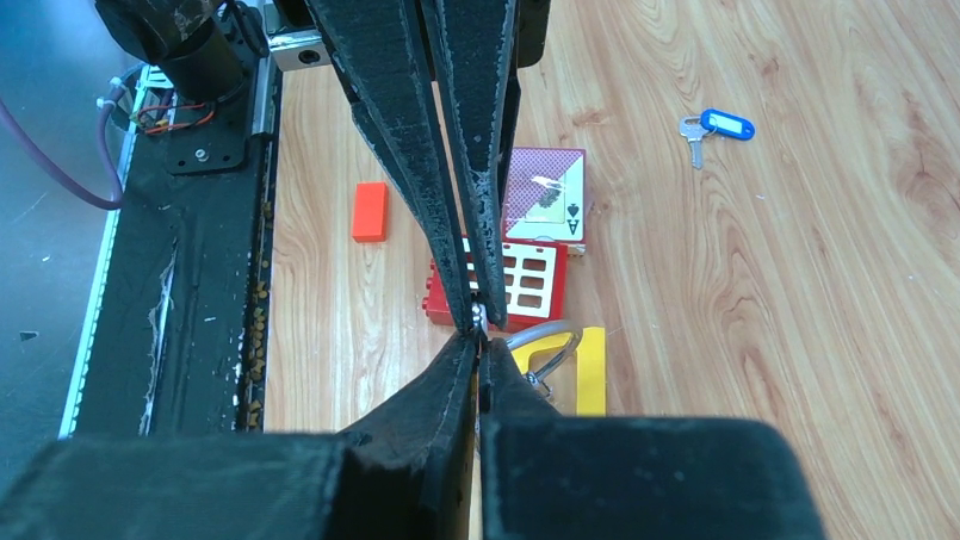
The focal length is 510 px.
**To guide a person at the camera from the small orange block @ (370, 193) to the key @ (693, 131), do I say go left or right?**
right

**Sliding the small orange block @ (370, 193) straight sideways in the image until it meets the key @ (693, 131), which direction would it travel: right or left?**
right

